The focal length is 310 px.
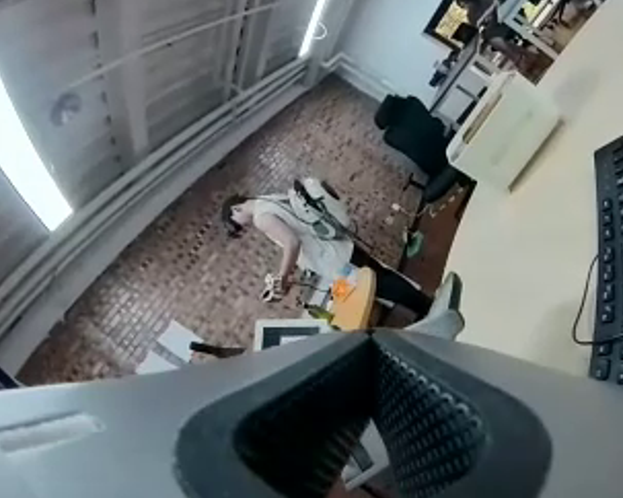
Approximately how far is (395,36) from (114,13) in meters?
3.780

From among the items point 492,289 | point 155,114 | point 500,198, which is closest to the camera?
point 492,289

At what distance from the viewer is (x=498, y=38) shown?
252.9cm

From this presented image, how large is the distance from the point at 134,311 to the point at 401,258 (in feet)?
8.867

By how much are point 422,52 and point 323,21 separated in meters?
1.538

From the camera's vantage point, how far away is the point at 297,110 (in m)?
4.099

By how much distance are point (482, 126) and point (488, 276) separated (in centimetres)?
25.6

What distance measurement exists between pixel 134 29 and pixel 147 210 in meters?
1.655

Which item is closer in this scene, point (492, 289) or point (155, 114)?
point (492, 289)

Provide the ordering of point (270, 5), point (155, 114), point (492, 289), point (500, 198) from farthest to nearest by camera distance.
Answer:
1. point (155, 114)
2. point (270, 5)
3. point (500, 198)
4. point (492, 289)

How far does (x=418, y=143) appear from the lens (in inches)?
97.00

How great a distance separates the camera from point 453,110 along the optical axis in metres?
3.588

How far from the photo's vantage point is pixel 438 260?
9.057ft

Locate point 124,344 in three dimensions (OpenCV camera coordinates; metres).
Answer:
(-1.504, 0.802, 2.442)

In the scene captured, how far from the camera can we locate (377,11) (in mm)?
3536

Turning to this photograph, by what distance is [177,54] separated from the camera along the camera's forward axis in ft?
7.944

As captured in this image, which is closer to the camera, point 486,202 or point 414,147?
point 486,202

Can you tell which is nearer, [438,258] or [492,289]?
[492,289]

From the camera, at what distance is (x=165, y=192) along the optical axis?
297.5cm

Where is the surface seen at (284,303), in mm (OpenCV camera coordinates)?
(-248, 500, 2944)

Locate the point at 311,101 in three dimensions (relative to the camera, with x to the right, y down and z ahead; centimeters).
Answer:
(-5.6, -214.2, 425.4)

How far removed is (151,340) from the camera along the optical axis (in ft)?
8.241

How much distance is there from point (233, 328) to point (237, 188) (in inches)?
57.08
